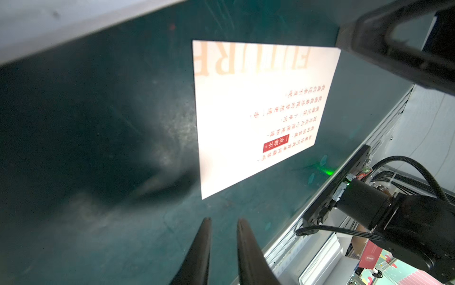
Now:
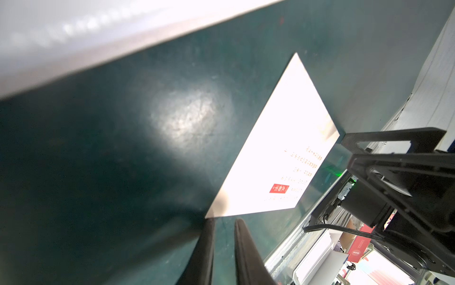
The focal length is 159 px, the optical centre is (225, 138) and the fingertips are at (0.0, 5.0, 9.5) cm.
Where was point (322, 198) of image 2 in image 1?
[313, 200]
